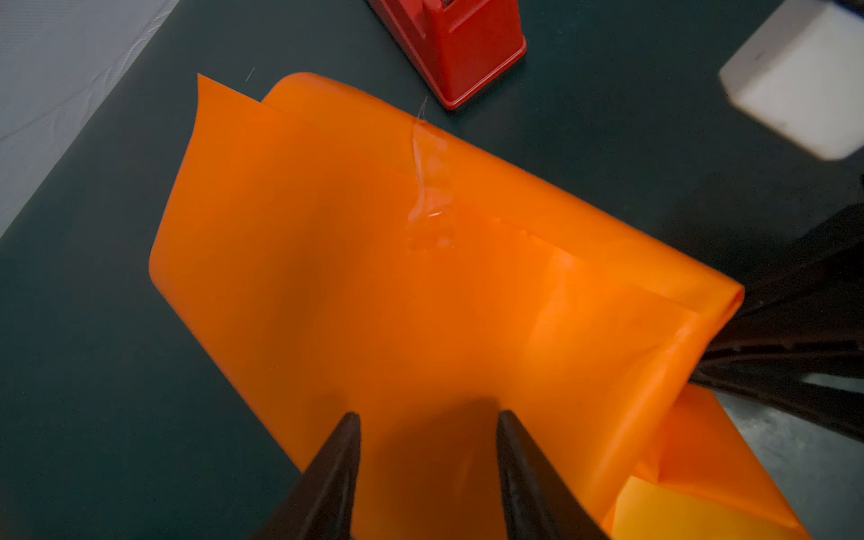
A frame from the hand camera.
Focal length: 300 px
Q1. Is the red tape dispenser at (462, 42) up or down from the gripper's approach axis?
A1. Up.

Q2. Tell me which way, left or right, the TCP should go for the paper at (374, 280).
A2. Left.

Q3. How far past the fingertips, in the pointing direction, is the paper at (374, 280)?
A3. 1.3in.

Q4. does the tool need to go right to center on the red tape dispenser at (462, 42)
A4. Yes.

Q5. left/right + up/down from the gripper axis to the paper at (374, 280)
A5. Left: 0.7in, up: 1.3in.

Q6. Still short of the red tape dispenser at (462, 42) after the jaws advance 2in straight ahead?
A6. Yes.

